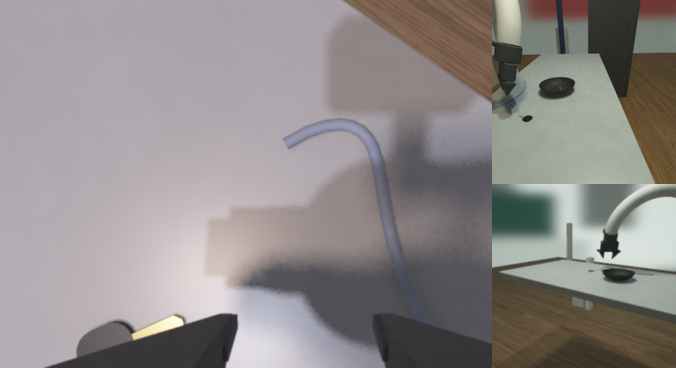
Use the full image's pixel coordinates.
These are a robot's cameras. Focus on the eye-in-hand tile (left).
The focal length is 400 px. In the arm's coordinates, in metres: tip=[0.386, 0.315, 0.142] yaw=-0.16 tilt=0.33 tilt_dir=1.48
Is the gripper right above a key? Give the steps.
Key: at (120, 334)
Spot straight below the gripper: (308, 289)
Gap right in the picture ≈ -0.087 m
Gap up in the picture ≈ -0.020 m
Picture right, in the arm's axes = (cos(yaw), sin(yaw)) = (cos(-0.16), sin(-0.16)) = (0.987, -0.159)
Picture up, in the arm's axes = (-sin(yaw), cos(yaw)) = (0.159, 0.987)
Move = gap right * picture right + gap up * picture up = -0.087 * (0.987, -0.159) + (-0.020) * (0.159, 0.987) = (-0.089, -0.006) m
Target = tip + move = (0.386, 0.315) + (-0.089, -0.006) = (0.297, 0.309) m
Length of the move = sqrt((-0.089)^2 + (-0.006)^2) = 0.089 m
Lined up (within 0.02 m)? 0.089 >= 0.02, so no
